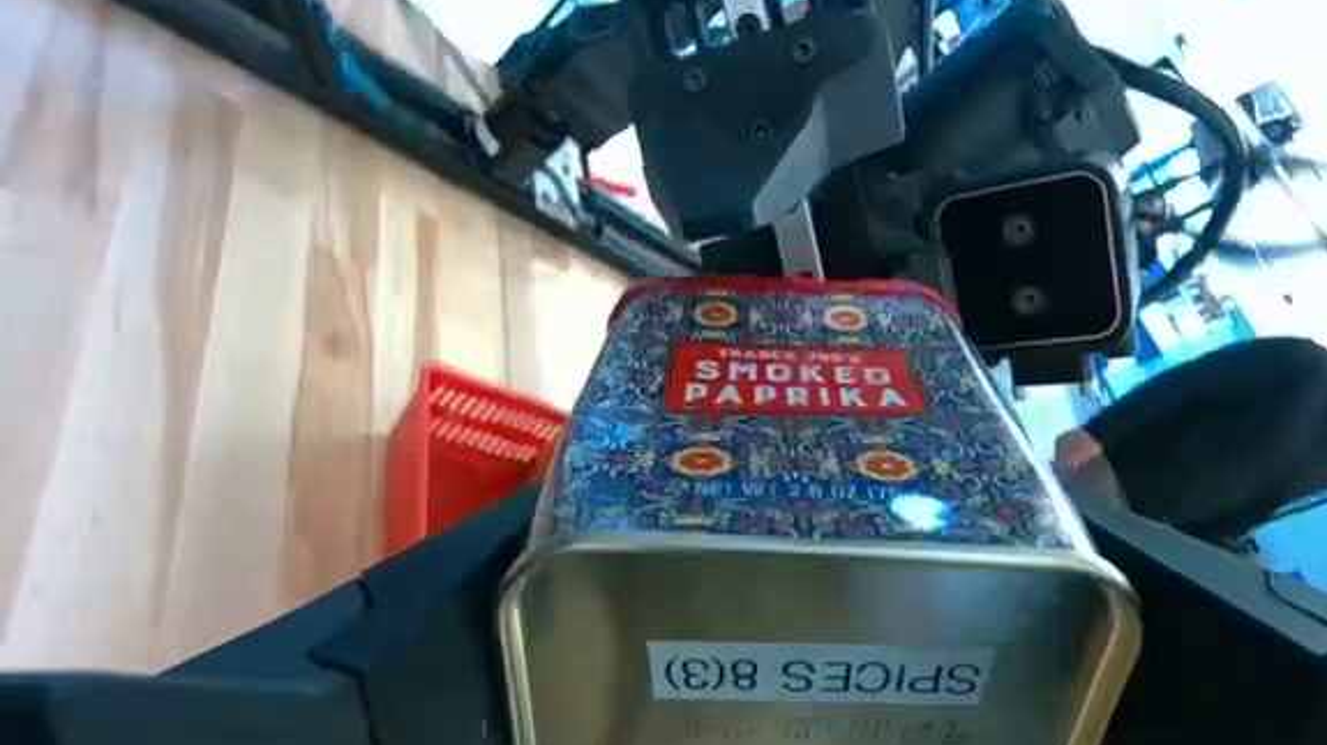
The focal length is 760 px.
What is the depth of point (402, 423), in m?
0.416
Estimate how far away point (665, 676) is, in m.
0.077
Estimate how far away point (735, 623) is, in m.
0.075
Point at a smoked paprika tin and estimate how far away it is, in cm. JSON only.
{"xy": [818, 614], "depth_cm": 7.4}
